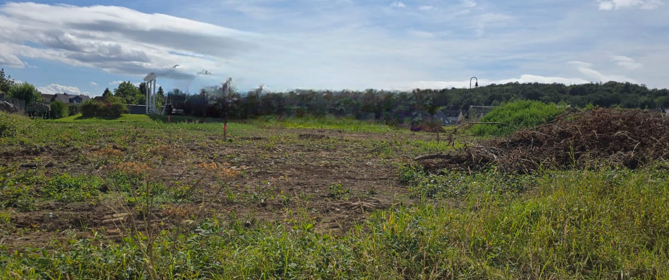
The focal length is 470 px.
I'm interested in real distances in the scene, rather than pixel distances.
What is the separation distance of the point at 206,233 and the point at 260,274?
704mm

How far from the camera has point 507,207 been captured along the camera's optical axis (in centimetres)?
427

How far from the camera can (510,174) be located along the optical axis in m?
6.95

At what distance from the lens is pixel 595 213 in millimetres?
4186

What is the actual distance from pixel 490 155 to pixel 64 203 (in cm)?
606

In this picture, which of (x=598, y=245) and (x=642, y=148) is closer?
(x=598, y=245)

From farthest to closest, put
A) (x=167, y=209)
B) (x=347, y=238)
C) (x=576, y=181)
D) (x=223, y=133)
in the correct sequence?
1. (x=223, y=133)
2. (x=576, y=181)
3. (x=167, y=209)
4. (x=347, y=238)

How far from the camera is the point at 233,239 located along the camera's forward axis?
3.53 metres

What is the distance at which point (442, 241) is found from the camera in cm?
351

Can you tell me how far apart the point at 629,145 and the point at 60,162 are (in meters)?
9.08

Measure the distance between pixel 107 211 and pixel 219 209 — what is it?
1028 millimetres

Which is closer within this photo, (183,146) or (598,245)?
(598,245)

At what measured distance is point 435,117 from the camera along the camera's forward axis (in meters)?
21.2

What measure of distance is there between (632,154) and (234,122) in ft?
50.9

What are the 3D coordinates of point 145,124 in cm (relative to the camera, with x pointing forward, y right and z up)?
(1713, -685, 55)

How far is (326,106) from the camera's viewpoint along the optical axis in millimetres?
20322

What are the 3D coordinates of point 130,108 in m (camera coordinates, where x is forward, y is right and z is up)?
(29.74, -12.84, 2.02)

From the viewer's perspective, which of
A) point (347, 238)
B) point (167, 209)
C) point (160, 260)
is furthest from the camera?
point (167, 209)

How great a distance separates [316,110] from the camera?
66.5 feet

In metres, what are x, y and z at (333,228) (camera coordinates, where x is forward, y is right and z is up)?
(4.20, 0.00, -0.79)

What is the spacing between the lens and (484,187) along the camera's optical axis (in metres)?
5.59

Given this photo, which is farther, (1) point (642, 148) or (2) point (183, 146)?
(2) point (183, 146)

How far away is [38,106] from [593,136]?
29142mm
